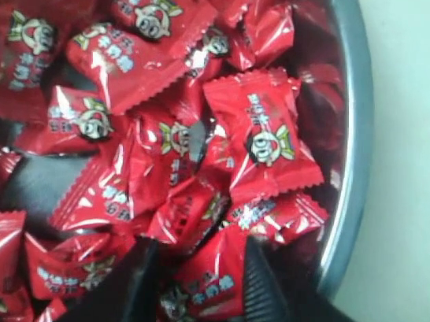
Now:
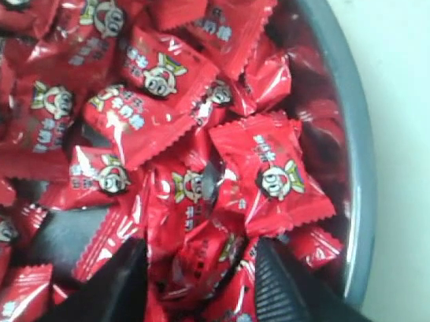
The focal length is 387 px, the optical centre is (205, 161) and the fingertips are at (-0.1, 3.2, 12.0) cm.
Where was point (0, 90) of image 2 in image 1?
out of view
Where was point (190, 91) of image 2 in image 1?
[185, 35]
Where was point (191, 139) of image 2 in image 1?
[182, 89]
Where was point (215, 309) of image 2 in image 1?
[194, 268]
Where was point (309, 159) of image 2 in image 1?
[303, 122]
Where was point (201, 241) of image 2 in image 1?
[185, 198]
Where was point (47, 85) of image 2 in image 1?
[27, 16]
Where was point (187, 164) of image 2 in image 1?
[175, 115]
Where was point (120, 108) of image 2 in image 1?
[108, 47]
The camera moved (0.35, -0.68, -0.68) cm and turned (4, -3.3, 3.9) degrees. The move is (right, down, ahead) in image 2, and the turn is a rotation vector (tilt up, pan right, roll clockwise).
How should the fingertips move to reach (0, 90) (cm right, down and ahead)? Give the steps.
In image 1: out of view, so can't triangulate
Depth ≈ 12.7 cm
Right of the camera = (x − centre x) × depth ÷ focal length = (0 − 205) × 12.7 ÷ 387 = -6.7 cm
Down from the camera = (y − centre y) × depth ÷ focal length = (90 − 161) × 12.7 ÷ 387 = -2.3 cm
From the fingertips = (right, down, depth) − fingertips = (-6.7, -2.3, 12.7) − (-0.1, 3.2, 12.0) = (-6.6, -5.5, 0.7) cm
Between the fingers? no
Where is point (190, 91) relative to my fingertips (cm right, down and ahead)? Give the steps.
In image 1: (185, 35)
Lens distortion: small
Without the rotation = (185, 35) rotated by (-4, 3.3, -3.9) degrees = (200, 65)
Parallax in y = 65 − 91 = -26 px
Pixels from centre = 65 − 161 = -96 px
Depth = (focal length × move down − pixels from centre × move ahead) ÷ parallax = (387 × (-0.68) − (-96) × (-0.68)) ÷ (-26) = (-263.16 − 65.28) ÷ (-26) = -328.44 ÷ (-26) = 12.6 cm
Right of the camera = (x − centre x) × depth ÷ focal length = (190 − 205) × 12.6 ÷ 387 = -0.5 cm
Down from the camera = (y − centre y) × depth ÷ focal length = (91 − 161) × 12.6 ÷ 387 = -2.3 cm
From the fingertips = (right, down, depth) − fingertips = (-0.5, -2.3, 12.6) − (-0.1, 3.2, 12.0) = (-0.4, -5.5, 0.6) cm
Between the fingers? no
